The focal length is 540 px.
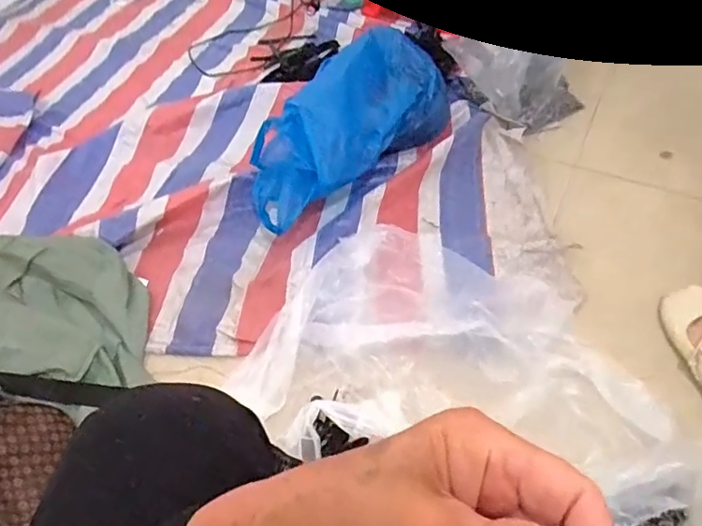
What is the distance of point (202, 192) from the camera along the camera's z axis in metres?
1.023

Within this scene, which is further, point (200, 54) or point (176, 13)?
point (176, 13)

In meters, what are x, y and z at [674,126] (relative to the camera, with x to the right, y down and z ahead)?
(0.766, -0.322, 1.268)

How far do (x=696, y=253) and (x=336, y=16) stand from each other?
3.437 ft

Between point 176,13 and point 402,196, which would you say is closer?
point 402,196

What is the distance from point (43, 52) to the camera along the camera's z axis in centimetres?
147.7

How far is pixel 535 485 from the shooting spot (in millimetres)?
176

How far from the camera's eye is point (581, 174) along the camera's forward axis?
1057mm

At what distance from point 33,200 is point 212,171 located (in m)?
0.365

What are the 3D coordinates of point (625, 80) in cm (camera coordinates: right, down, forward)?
(67.0, -44.4, 130.6)

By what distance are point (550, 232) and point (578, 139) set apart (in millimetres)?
248

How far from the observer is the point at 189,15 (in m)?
1.548

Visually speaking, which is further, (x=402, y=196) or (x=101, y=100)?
(x=101, y=100)

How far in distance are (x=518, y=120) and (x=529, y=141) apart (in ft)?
0.187

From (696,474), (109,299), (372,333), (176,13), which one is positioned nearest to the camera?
(696,474)

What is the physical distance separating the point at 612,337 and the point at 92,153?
3.597ft

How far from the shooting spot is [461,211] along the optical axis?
1010mm

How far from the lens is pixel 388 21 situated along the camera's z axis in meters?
1.463

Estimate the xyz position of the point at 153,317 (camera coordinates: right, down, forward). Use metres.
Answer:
(-0.337, 0.094, 0.915)

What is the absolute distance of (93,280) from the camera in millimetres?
929

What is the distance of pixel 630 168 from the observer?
3.397 ft

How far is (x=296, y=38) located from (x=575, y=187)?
32.63 inches

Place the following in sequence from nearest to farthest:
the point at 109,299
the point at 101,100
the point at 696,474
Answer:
the point at 696,474, the point at 109,299, the point at 101,100
